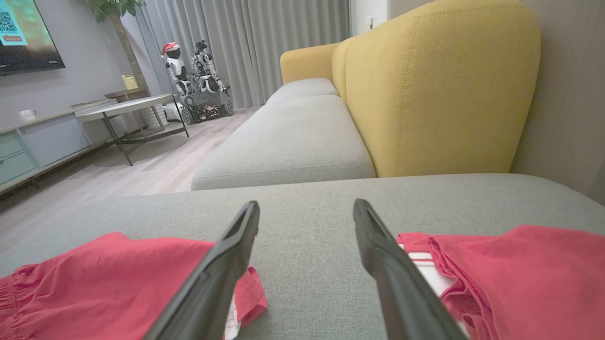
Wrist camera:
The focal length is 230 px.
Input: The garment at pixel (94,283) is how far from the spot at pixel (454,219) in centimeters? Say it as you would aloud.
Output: Forty-six centimetres.
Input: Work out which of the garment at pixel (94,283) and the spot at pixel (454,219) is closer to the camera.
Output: The garment at pixel (94,283).
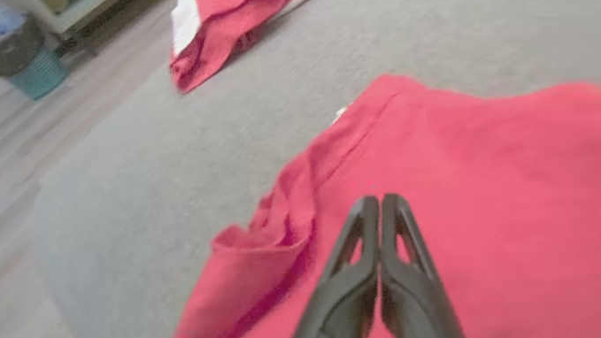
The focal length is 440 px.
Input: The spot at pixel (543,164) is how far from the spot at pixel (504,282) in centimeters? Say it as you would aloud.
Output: Four centimetres.
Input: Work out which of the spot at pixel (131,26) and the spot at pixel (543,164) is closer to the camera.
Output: The spot at pixel (543,164).
